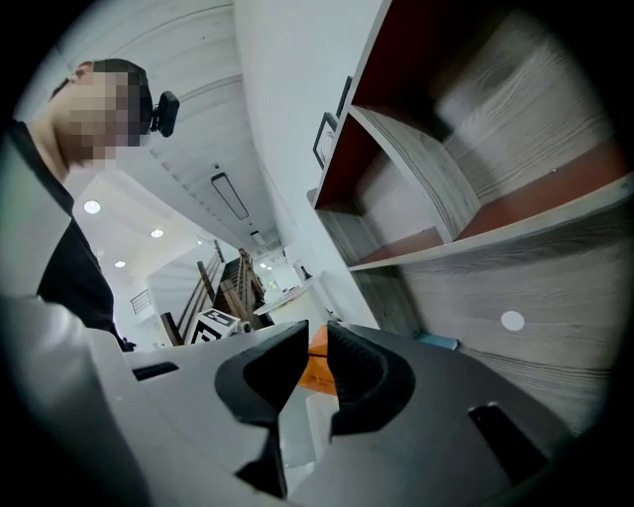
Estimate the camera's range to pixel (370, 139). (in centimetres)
Somewhere near 23.1 cm.
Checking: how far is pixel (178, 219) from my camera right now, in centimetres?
The depth is 290.2 cm.
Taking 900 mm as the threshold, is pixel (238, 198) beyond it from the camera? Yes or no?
Yes.
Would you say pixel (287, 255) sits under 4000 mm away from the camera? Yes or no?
Yes.
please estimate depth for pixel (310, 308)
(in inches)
Somewhere near 36.6 in.
